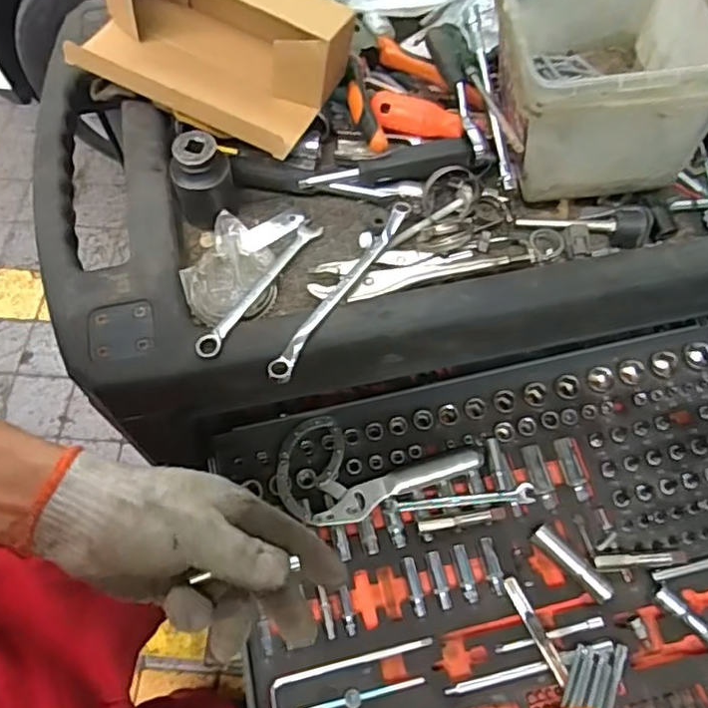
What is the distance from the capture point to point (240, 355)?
18.49 inches

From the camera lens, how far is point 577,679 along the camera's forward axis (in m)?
0.504

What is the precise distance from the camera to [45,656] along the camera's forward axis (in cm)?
45.4

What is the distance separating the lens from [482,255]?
1.705 ft

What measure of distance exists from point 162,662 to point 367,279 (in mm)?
1014

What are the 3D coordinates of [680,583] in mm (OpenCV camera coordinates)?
(280, 197, 540)

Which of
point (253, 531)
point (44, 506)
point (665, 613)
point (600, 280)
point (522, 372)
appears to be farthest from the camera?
point (522, 372)

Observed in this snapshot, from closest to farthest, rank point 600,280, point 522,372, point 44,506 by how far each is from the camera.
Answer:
1. point 44,506
2. point 600,280
3. point 522,372

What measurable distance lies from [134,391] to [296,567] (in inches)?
7.16

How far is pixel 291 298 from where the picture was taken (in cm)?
51.6

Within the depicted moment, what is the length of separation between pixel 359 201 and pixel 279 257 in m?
0.093

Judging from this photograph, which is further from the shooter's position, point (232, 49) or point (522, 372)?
point (522, 372)

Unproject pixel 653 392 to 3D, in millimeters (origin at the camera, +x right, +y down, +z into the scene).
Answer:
(293, 38, 614)

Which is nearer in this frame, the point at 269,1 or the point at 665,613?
the point at 269,1

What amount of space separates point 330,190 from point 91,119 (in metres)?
1.351

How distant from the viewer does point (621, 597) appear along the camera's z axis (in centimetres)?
54.4

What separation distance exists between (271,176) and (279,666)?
1.378 feet

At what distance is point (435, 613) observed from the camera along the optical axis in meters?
0.548

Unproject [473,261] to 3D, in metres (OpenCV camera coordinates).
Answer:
(0.097, -0.075, 0.512)

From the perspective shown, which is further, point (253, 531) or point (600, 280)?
point (600, 280)

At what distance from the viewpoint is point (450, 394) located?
619 millimetres

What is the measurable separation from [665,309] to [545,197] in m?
0.139

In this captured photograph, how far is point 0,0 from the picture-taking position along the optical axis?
127.2 cm
